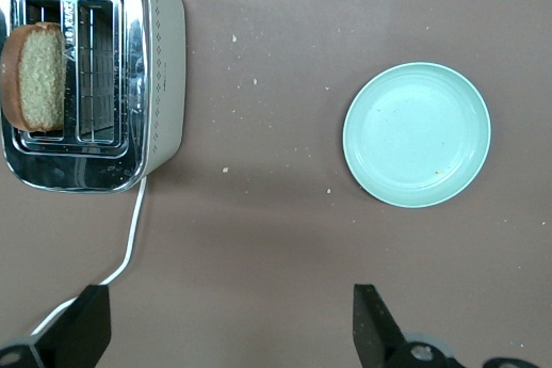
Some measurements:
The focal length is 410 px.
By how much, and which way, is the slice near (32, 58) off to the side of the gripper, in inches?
7.8 in left.
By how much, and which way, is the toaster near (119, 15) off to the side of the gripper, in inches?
4.8 in left.
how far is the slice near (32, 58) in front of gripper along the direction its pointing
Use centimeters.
Estimated 22.2 cm.
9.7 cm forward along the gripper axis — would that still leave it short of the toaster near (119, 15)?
yes
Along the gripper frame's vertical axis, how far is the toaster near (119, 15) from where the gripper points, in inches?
Move 6.2 in up.
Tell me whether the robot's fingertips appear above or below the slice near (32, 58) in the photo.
In the photo, the robot's fingertips are below the slice near (32, 58).
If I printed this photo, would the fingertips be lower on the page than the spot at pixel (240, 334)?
No.
